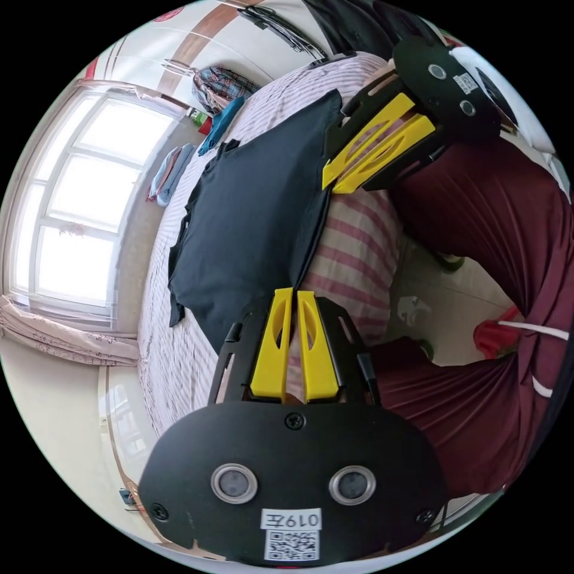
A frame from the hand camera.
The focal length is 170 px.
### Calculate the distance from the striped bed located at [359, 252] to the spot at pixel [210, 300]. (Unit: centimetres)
Approximately 41.9 cm.

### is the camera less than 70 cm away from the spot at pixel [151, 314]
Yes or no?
No.

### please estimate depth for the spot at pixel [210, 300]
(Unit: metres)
Approximately 0.473 m.

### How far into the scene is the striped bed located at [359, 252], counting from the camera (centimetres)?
Approximately 28.5 cm.

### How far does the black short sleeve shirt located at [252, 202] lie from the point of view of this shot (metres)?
Approximately 0.402 m.

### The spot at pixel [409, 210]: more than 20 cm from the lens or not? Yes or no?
Yes.

